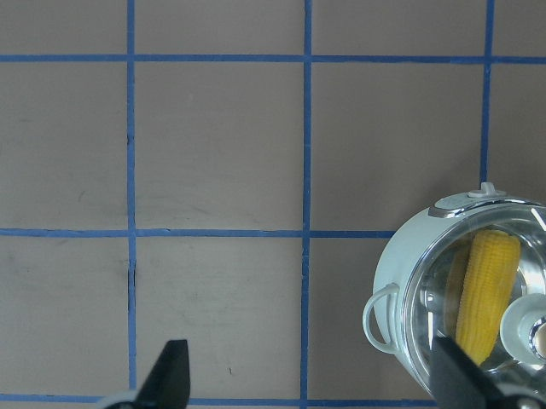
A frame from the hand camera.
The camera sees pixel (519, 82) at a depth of 533 mm.
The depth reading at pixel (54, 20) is 535 mm.
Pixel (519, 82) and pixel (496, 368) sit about 376 mm from each other.
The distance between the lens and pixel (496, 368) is 481 mm.
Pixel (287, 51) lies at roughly 534 mm from the camera.
